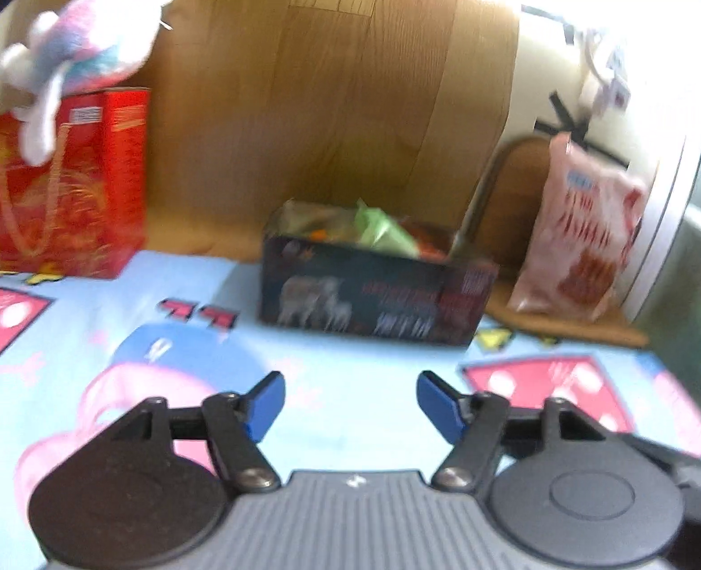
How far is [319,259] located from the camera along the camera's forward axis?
261 millimetres

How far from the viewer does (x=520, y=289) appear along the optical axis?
40.8cm

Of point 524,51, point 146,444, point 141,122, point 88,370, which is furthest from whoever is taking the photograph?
point 524,51

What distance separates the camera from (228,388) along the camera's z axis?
21.3 centimetres

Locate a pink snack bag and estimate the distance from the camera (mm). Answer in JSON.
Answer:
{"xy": [576, 238], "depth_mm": 351}

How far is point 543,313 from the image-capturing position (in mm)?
399

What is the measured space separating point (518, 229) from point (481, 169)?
0.109 m

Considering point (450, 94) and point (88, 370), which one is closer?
point (88, 370)

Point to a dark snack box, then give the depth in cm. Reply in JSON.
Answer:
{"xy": [375, 292], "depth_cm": 27.7}

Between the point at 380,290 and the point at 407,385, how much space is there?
0.080 m

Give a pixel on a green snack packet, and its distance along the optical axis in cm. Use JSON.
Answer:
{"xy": [379, 230], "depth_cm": 27.8}

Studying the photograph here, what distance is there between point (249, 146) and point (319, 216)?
0.392 ft

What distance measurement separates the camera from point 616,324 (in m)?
0.423

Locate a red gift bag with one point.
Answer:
(70, 185)

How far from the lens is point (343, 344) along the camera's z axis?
0.926ft

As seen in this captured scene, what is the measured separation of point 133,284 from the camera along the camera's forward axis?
294 mm

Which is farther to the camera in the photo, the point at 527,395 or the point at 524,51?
the point at 524,51

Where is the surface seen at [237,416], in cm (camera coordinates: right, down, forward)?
(-3.2, 3.7, 8.6)

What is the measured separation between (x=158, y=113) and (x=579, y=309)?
0.610 m

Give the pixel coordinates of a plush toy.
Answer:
[79, 50]

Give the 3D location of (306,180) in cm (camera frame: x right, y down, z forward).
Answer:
(-5.3, -12.5, 38.4)

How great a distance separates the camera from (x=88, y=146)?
223 mm
